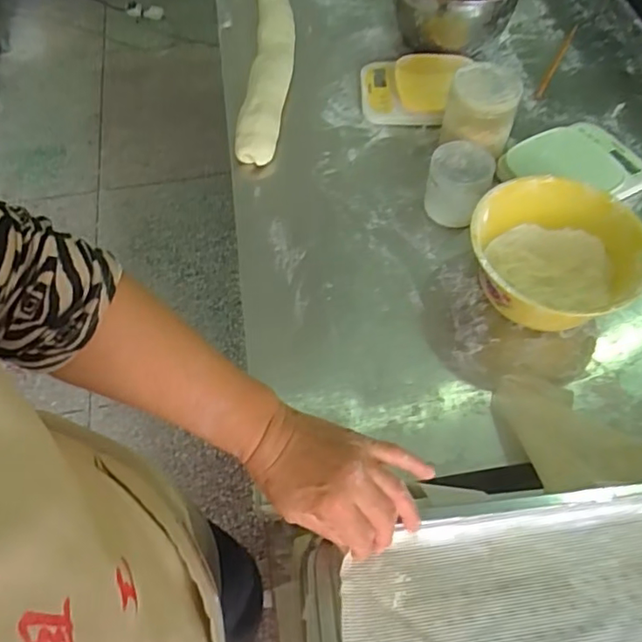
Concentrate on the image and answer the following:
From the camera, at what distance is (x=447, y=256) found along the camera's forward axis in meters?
0.761

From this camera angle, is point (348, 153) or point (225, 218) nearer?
point (348, 153)

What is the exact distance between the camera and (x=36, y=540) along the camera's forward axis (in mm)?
193

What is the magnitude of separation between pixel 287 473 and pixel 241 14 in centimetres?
90.8

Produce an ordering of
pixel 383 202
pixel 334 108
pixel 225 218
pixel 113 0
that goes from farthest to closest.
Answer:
pixel 113 0 > pixel 225 218 > pixel 334 108 > pixel 383 202

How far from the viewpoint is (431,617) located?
0.477 metres

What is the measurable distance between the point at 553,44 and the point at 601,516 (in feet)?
2.755

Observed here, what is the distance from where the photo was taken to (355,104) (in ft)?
3.004

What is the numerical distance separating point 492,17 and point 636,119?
285mm

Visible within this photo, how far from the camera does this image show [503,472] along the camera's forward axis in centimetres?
61.7

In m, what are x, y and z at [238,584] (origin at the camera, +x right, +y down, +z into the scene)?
(-0.120, 0.385, 0.861)

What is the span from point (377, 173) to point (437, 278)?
196 millimetres

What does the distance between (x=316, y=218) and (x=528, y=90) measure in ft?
1.456

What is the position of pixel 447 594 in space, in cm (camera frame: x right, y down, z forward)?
(10.6, 22.8, 48.7)

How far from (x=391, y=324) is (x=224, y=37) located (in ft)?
2.280

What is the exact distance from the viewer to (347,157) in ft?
2.791

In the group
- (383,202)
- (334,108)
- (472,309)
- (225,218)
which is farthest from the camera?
(225,218)

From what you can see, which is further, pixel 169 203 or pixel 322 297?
pixel 169 203

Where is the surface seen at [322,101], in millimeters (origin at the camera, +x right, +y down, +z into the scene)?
(3, -366, 944)

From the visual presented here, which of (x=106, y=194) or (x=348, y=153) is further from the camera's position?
(x=106, y=194)

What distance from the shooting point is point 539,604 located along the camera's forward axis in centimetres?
48.0

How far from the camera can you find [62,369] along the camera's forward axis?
1.295ft

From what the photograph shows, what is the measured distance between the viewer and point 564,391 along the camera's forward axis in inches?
26.09
